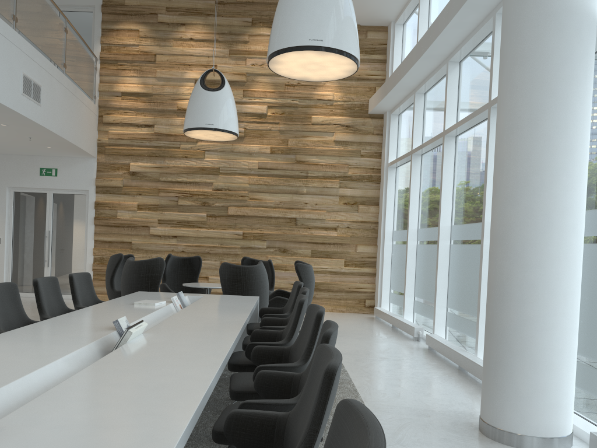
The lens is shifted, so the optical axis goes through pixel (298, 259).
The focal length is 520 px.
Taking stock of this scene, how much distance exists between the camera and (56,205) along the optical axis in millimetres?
11351

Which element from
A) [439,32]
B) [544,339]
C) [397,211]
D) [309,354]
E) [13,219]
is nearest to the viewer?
[309,354]

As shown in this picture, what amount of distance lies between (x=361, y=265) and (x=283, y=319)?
595cm

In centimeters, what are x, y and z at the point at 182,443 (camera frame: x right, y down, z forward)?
(-39, 62, 174)

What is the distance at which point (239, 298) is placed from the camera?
6.14 metres

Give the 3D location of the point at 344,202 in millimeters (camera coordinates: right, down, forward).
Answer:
(997, -1228, 11122)

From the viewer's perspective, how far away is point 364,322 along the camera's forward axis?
388 inches

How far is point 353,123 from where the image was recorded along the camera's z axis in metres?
11.0

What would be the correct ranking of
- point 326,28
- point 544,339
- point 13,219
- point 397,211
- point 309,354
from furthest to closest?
point 13,219 > point 397,211 > point 326,28 > point 544,339 > point 309,354

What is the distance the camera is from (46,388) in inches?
97.7

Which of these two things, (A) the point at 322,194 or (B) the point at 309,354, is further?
(A) the point at 322,194

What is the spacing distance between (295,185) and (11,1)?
590 cm

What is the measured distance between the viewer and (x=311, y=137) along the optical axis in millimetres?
11099

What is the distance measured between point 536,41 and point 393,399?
3.19 m

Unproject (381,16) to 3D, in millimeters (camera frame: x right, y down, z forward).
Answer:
(1698, -4967, 10565)

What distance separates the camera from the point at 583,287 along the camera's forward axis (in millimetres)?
4342

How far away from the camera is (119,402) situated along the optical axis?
2.04 meters

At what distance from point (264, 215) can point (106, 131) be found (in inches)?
153

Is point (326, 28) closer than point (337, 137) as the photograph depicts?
Yes

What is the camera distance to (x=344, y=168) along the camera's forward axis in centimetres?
1106

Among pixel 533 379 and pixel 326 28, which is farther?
pixel 326 28

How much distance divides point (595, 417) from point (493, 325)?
3.84 feet

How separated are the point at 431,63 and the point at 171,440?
301 inches
